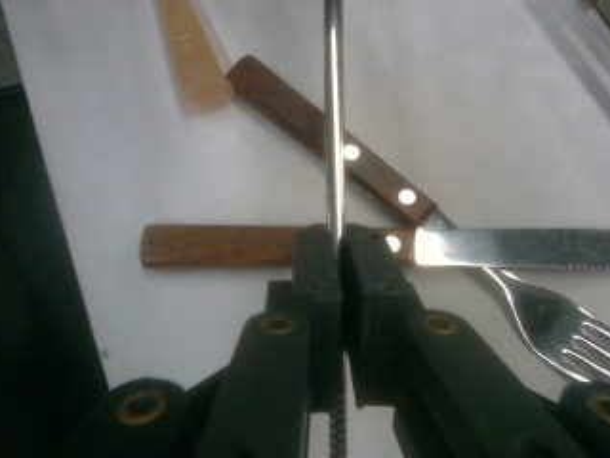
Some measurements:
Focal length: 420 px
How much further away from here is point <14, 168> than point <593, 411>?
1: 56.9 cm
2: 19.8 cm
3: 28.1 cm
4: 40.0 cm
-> 2
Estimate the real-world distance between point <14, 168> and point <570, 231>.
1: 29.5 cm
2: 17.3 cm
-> 1
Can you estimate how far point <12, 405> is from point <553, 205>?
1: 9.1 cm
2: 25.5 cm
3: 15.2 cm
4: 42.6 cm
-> 2
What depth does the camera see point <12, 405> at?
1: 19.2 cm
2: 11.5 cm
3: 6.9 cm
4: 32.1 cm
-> 1
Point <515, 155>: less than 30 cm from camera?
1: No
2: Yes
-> 2
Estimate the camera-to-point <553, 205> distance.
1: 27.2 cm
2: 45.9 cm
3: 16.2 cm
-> 3
